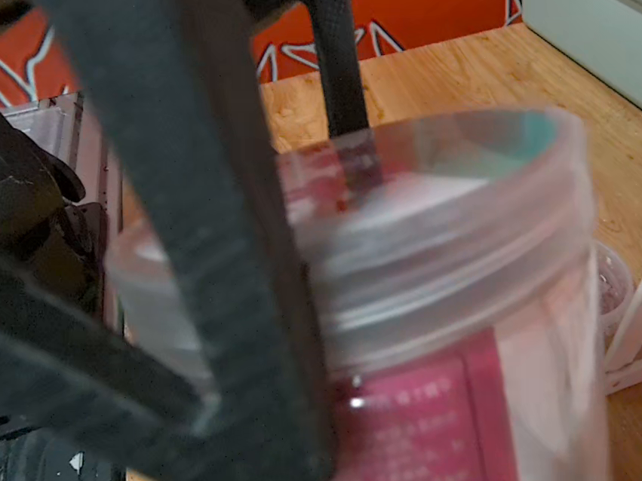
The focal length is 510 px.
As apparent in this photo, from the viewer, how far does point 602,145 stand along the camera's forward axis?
45.3cm

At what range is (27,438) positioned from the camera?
343 millimetres

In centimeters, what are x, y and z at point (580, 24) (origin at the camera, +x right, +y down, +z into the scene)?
(28.0, -21.7, 51.3)

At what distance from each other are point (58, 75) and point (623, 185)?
0.592m

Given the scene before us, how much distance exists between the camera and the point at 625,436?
0.272 m

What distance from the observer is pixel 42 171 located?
0.342m

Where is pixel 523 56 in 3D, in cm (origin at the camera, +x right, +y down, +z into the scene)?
(24.4, -20.5, 57.9)

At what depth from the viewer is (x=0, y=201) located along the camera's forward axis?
1.059ft

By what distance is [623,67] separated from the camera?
1.575 ft

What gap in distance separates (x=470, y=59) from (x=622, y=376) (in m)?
0.412

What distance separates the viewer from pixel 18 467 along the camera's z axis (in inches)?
13.04

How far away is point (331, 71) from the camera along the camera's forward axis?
0.158m

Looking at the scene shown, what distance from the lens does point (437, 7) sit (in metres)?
0.668

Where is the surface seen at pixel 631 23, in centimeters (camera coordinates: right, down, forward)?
(29.7, -19.3, 44.6)
